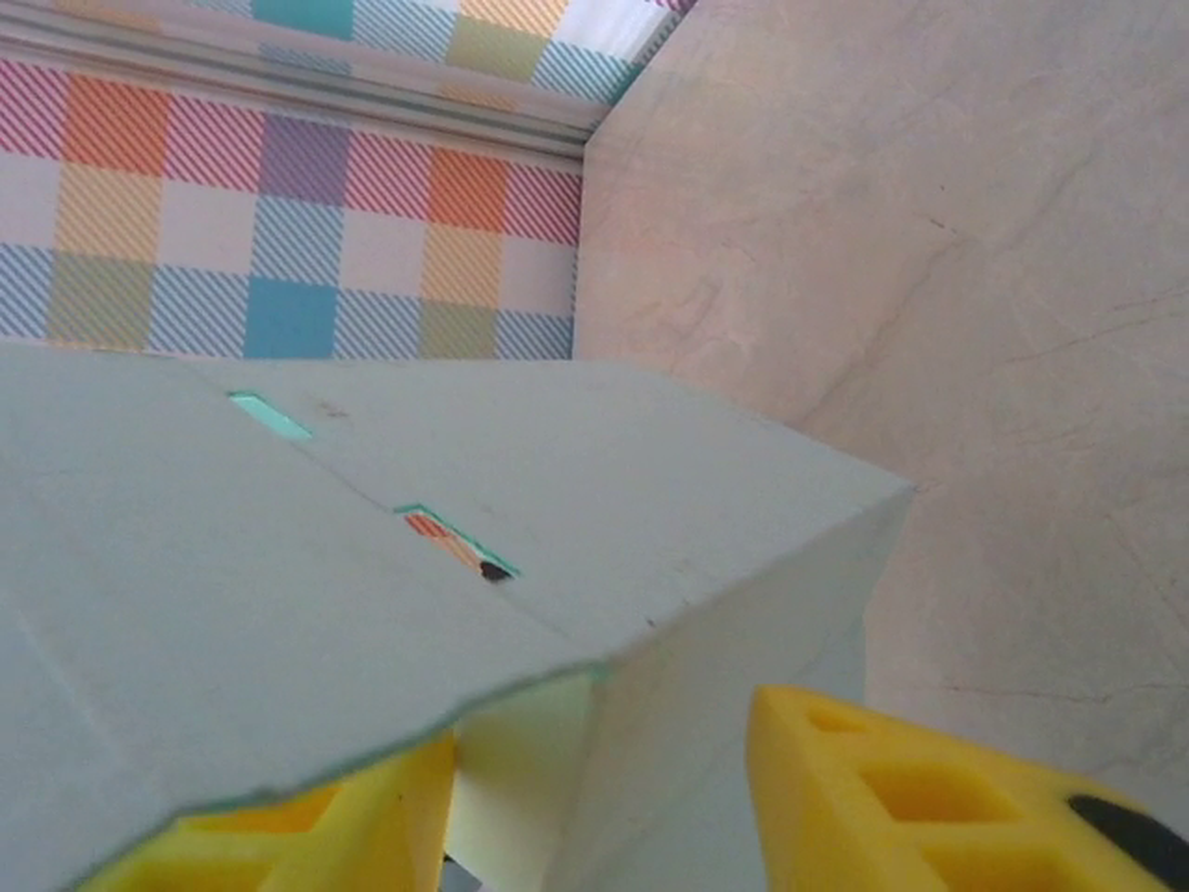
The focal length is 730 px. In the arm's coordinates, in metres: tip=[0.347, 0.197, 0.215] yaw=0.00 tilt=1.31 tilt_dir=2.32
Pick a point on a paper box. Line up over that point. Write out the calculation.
Paper box: pixel (331, 593)
Going straight down, the gripper lands: right of the picture
Gap right in the picture ≈ 0.006 m (measured parallel to the ground, though from here the point appears left of the landing spot)
Gap up in the picture ≈ 0.014 m
Picture right, in the arm's axes = (cos(yaw), sin(yaw)) = (cos(0.00), sin(0.00)) = (1.000, 0.000)
Picture up, in the arm's axes = (-sin(yaw), cos(yaw)) = (0.000, 1.000)
Move = gap right · picture right + gap up · picture up = 0.006 · (1.000, 0.000) + 0.014 · (0.000, 1.000) = (0.006, 0.014) m
Goal = tip + move = (0.347, 0.197) + (0.006, 0.014) = (0.353, 0.211) m
Distance to move = √(0.006² + 0.014²) = 0.015 m
Lined up before moving (within 0.02 m)? 0.015 < 0.02, so yes
